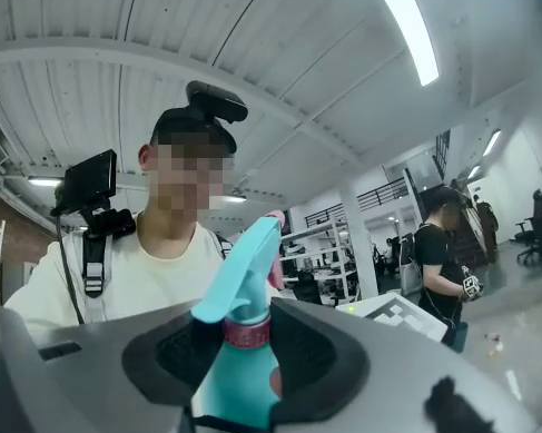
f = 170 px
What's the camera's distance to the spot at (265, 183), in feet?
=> 11.9 ft
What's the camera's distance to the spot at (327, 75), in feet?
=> 4.7 ft
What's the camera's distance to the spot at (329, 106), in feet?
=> 6.1 ft
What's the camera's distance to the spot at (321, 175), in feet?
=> 12.0 ft
